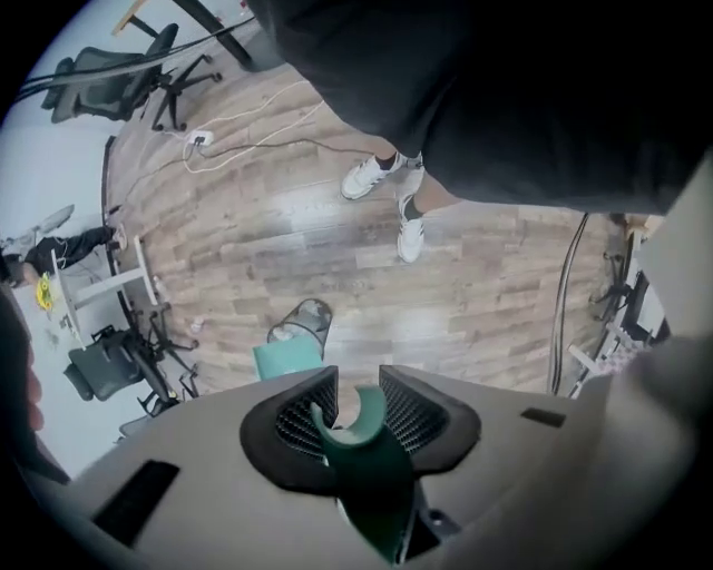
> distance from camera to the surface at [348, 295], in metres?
The distance from the camera to the surface at [348, 295] is 0.802 metres.
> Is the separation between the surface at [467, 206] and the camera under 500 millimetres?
No.
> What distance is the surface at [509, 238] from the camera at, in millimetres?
Along the camera's viewing axis, the surface at [509, 238] is 661 millimetres out.
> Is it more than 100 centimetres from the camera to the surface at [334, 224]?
No.
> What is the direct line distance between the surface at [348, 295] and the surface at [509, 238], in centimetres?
As the crow flies, the surface at [348, 295] to the surface at [509, 238] is 87.1 centimetres.
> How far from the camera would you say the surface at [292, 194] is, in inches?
From where the picture was taken, the surface at [292, 194] is about 26.4 inches away.
